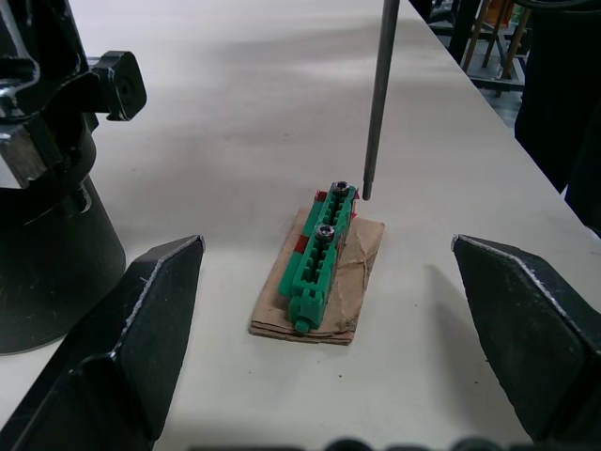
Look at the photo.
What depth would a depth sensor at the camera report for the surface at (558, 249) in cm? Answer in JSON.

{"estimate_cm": 12.0}

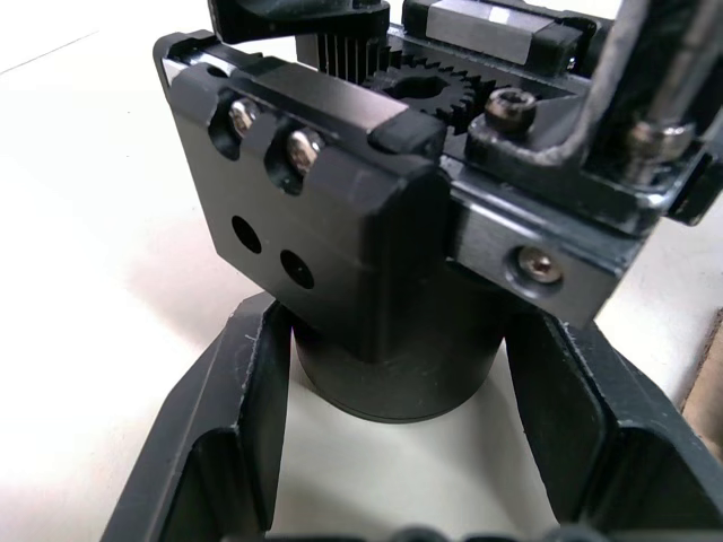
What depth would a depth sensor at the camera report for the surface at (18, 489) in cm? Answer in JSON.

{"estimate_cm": 8.3}

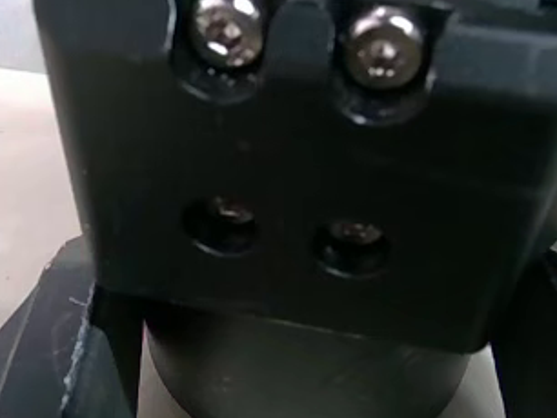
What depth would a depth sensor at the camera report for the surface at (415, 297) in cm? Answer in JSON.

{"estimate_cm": 5.9}

